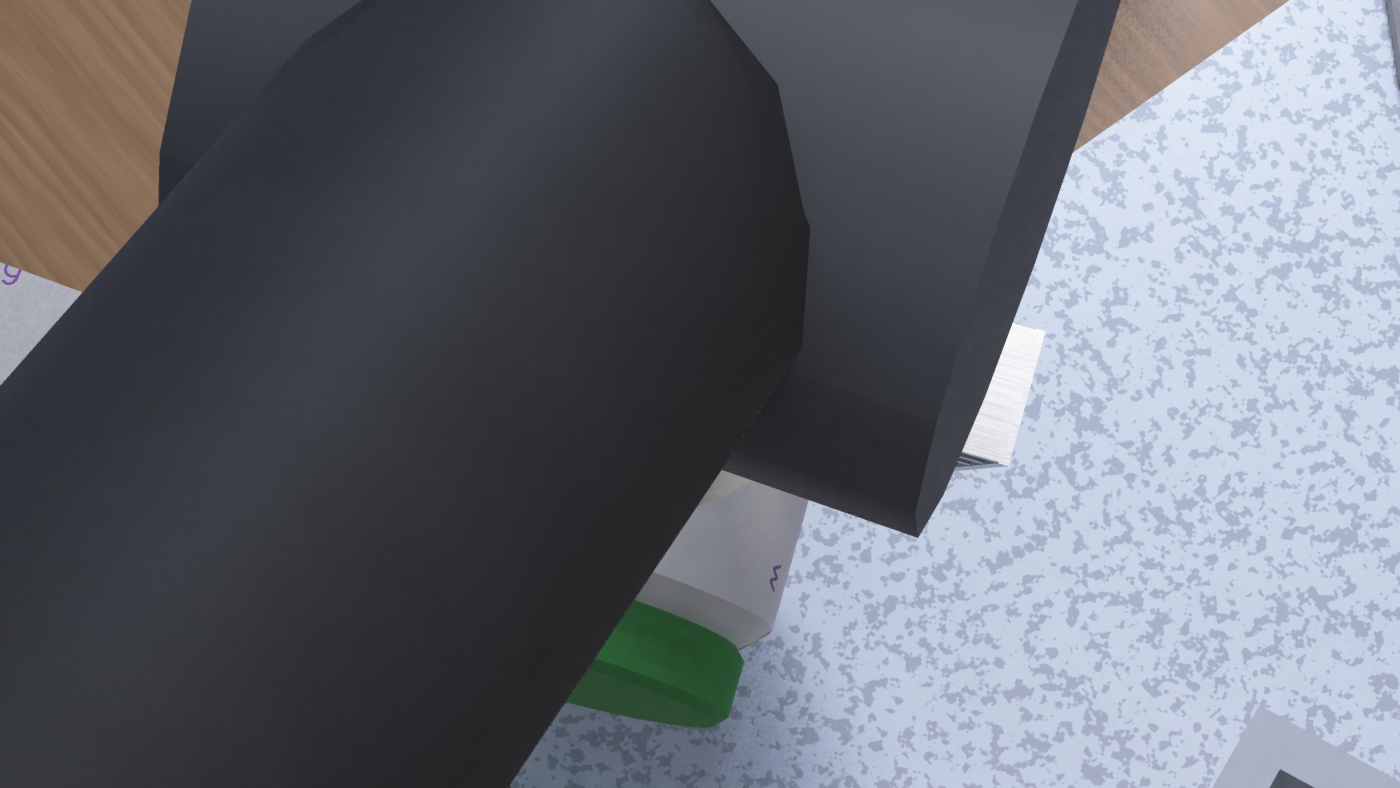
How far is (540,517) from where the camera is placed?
2.105 feet

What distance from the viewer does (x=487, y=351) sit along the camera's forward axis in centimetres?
64.5

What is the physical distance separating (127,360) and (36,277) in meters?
0.492

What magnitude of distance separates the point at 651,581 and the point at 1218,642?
16.2 cm

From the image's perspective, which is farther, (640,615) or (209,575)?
(640,615)

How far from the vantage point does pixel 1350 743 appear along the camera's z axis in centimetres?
111.7

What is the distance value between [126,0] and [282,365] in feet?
1.831

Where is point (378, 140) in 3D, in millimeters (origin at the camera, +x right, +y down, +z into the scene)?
(-39, -31, 668)

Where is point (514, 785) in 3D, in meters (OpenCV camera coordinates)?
(-0.037, 0.079, 1.109)

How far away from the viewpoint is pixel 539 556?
2.100ft

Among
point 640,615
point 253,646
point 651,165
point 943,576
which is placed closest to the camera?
point 253,646

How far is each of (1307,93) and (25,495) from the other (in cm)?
60.5

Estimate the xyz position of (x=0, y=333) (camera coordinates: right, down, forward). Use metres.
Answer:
(-0.141, -0.012, 1.113)

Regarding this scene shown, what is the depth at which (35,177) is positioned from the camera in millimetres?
1160

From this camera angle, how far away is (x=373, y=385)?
630 mm

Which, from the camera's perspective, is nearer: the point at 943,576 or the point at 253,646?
the point at 253,646

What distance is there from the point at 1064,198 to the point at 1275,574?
3.70 inches

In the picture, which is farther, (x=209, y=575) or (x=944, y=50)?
(x=944, y=50)

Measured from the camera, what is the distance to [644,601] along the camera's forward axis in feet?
3.329

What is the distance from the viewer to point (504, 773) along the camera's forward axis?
638mm

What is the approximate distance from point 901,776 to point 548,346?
47.1 centimetres

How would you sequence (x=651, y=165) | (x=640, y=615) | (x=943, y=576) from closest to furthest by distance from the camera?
(x=651, y=165)
(x=640, y=615)
(x=943, y=576)

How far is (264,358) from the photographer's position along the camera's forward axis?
630mm
